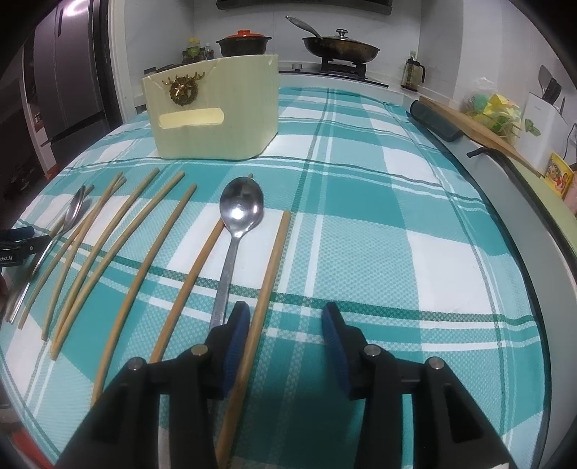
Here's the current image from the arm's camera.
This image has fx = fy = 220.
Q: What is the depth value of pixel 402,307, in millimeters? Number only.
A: 123
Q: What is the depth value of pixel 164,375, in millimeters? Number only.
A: 63
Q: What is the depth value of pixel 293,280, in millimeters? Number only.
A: 138
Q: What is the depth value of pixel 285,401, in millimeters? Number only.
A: 91
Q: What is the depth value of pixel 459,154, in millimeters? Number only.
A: 258
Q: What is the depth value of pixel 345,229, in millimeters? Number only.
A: 167
